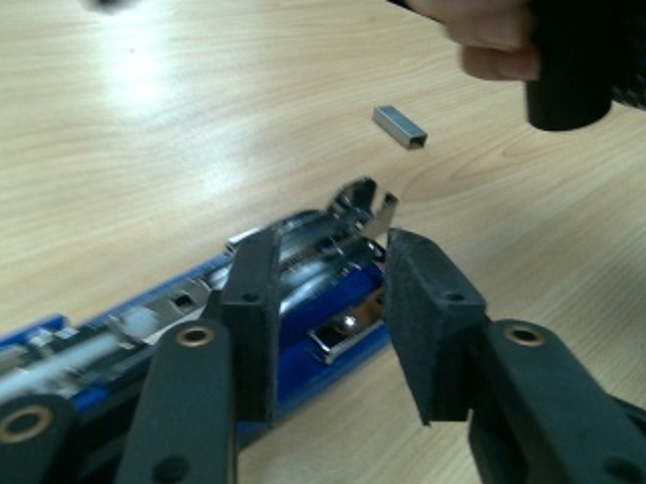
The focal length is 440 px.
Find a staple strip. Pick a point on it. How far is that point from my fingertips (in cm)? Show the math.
Where the fingertips would meet: pixel (326, 271), depth ≈ 11.4 cm
Staple strip: pixel (400, 128), depth ≈ 24.4 cm
Ahead = object depth − fingertip depth = 24.4 − 11.4 = 13.0 cm
Right of the fingertips ≈ 5.3 cm
Down from the fingertips ≈ -7.1 cm
Straight-line distance = √(ahead² + right² + down²) = √(13.0² + 5.3² + (-7.1)²) = 15.7 cm
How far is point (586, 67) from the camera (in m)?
0.121
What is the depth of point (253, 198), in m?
0.195
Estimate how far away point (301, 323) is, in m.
0.128
